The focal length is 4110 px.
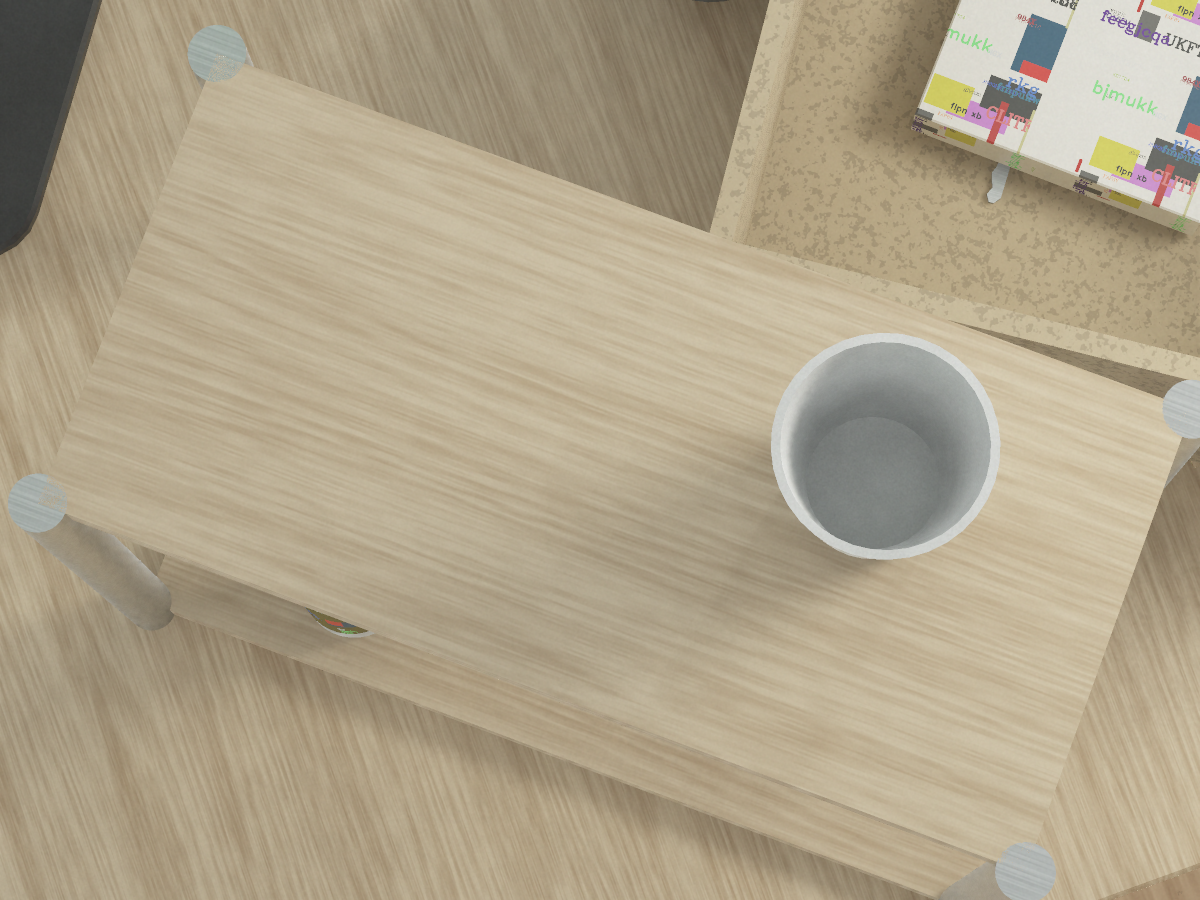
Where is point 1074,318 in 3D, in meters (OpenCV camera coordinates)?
(0.198, -0.055, 1.712)

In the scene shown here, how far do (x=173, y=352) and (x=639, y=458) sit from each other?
163 millimetres

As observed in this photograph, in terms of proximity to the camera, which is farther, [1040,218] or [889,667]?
[1040,218]

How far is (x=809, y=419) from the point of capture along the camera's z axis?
4.435ft

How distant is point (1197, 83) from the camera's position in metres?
1.694

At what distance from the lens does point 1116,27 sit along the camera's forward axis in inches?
66.85

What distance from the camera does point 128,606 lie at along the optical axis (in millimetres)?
1615

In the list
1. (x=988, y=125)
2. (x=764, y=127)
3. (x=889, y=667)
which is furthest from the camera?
(x=988, y=125)

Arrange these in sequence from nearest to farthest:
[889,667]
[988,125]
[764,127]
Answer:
[889,667] < [764,127] < [988,125]

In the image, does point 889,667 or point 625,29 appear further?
point 625,29

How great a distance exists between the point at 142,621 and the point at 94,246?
0.168m

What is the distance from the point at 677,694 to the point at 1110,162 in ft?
1.349

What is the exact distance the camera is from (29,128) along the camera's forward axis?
1.724 meters

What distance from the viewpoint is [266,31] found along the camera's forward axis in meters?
1.739

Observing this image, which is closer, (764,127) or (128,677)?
(764,127)

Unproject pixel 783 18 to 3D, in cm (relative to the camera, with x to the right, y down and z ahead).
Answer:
(7.0, -16.4, 156.1)

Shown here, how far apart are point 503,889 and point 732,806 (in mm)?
101

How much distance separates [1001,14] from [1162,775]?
321 millimetres

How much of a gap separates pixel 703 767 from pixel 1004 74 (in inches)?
12.26

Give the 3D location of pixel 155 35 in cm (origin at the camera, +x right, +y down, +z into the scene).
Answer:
(-18.8, -17.6, 174.0)

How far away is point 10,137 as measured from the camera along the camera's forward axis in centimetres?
172.4

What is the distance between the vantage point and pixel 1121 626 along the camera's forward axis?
169.5 centimetres

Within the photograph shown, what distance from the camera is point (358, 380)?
1.399m
